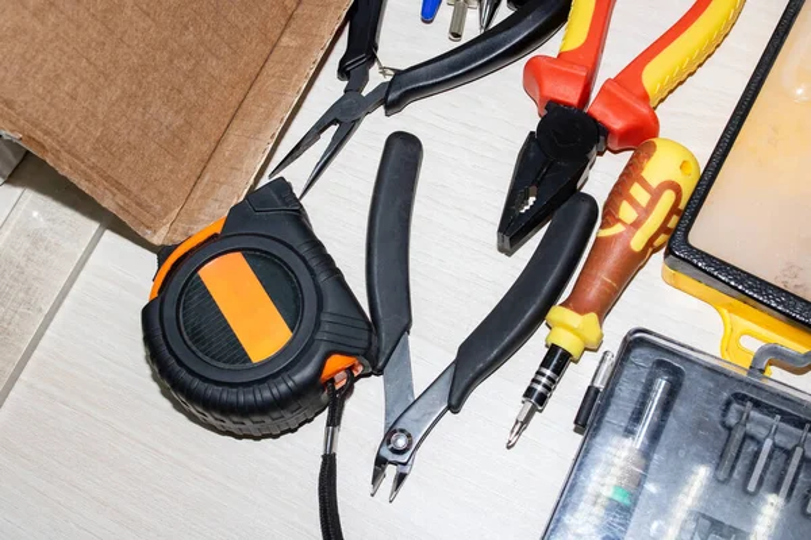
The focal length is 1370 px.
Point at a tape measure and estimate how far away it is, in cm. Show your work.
Pixel: (256, 319)
Opposite edges: (253, 435), (258, 189)
Span in pixels = √((258 - 253)² + (435 - 189)²) = 246 px
True span ≈ 8.4 cm
Distance from the camera = focal length × true span / span in pixels = 1370 × 8.4 / 246 = 46.8 cm
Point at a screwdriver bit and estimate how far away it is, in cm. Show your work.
Pixel: (733, 447)
Opposite edges: (719, 481), (750, 401)
Span in pixels = √((750 - 719)² + (481 - 401)²) = 86 px
True span ≈ 2.8 cm
Distance from the camera = focal length × true span / span in pixels = 1370 × 2.8 / 86 = 44.6 cm
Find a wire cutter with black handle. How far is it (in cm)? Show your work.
Pixel: (488, 331)
Opposite edges: (391, 498), (580, 193)
Span in pixels = √((580 - 391)² + (498 - 193)²) = 359 px
True span ≈ 12.4 cm
Distance from the camera = focal length × true span / span in pixels = 1370 × 12.4 / 359 = 47.3 cm
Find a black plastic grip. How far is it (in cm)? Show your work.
Pixel: (391, 242)
Opposite edges: (380, 371), (399, 131)
Span in pixels = √((399 - 380)² + (371 - 131)²) = 241 px
True span ≈ 8.6 cm
Distance from the camera = focal length × true span / span in pixels = 1370 × 8.6 / 241 = 48.9 cm
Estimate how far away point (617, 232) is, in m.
0.466
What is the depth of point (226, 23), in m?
0.502
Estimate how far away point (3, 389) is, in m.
0.491
